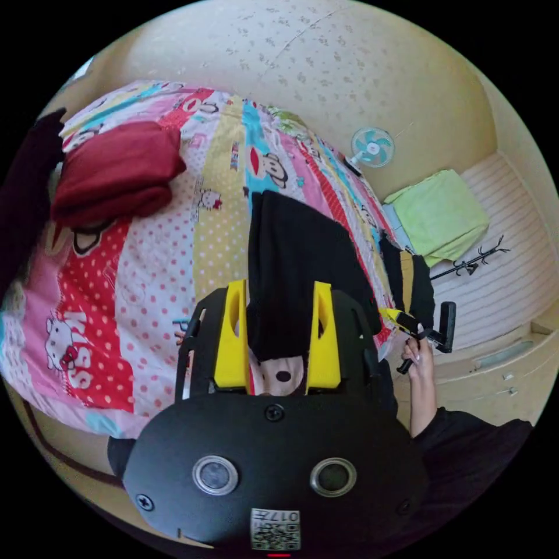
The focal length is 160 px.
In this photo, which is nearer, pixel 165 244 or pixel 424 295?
pixel 165 244

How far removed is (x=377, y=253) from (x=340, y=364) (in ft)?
2.423

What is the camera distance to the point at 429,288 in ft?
1.931

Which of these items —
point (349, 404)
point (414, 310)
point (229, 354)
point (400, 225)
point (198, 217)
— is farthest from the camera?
point (400, 225)

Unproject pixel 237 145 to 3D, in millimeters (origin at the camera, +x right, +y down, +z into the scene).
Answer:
(-138, -439, 392)

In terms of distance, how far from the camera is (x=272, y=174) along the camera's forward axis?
0.430 metres

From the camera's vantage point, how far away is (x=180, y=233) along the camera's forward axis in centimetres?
22.4

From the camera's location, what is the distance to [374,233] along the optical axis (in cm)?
73.6

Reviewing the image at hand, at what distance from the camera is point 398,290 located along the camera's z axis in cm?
61.8

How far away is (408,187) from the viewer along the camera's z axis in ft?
4.789

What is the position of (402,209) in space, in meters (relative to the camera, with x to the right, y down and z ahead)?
(1.483, -0.931, 1.570)

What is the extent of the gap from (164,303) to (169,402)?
0.123 m

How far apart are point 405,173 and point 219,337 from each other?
2.321 meters

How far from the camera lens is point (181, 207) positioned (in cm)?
23.6

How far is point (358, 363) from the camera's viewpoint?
0.068 meters

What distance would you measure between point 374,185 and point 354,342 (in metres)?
2.144

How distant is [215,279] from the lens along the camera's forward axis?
23.3cm

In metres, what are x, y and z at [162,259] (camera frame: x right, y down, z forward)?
(-0.169, -0.037, 0.196)

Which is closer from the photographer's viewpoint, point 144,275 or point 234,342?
point 234,342

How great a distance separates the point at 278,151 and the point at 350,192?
47.5 cm

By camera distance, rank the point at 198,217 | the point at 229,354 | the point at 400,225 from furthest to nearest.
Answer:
the point at 400,225 > the point at 198,217 > the point at 229,354

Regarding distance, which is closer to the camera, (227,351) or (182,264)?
(227,351)

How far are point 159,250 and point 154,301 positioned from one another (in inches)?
3.00
